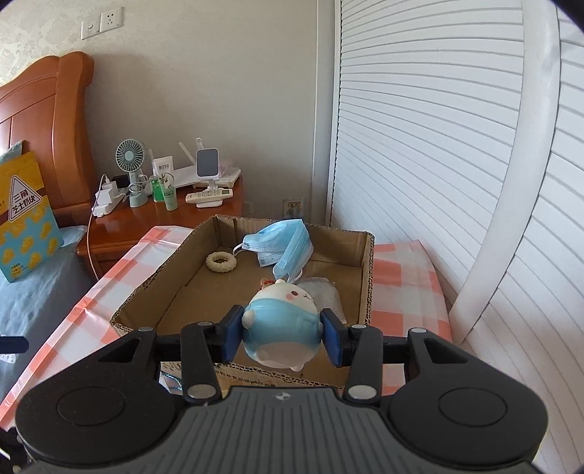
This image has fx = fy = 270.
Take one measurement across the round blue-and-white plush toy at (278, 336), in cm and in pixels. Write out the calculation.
Real span ≈ 4.4 cm
Opposite edges: (264, 365), (302, 288)
Span in the image = √((302 - 264)² + (365 - 288)²) = 86 px
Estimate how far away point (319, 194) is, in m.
1.068
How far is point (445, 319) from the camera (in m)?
0.329
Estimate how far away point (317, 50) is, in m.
0.742
